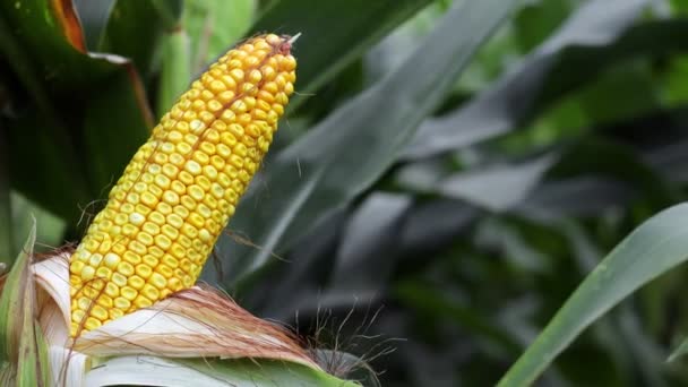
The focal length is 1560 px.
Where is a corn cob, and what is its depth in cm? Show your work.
Position in the image: (182, 186)
Endpoints: (76, 335), (286, 36)
Span in the image = sqrt((286 - 76)**2 + (335 - 36)**2) = 365 px
Physical span ~ 15.5 cm
Depth = focal length * physical span / span in the image = 1560 * 15.5 / 365 = 66.2 cm
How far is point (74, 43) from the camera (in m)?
0.798
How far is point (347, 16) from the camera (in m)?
0.845
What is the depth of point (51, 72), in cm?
83.5
